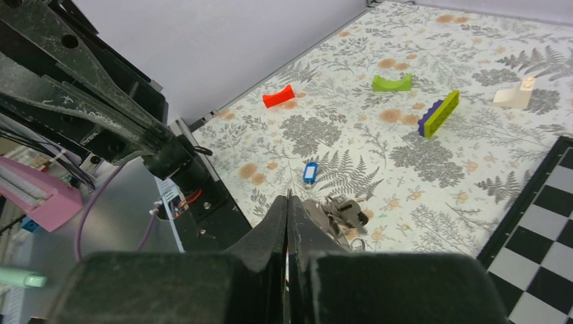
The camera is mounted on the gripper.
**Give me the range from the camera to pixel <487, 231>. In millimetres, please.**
372

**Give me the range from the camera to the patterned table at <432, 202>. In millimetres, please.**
422

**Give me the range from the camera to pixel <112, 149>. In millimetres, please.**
191

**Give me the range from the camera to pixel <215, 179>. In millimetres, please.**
624

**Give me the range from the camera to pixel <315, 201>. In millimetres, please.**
494

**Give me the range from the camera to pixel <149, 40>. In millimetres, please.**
713

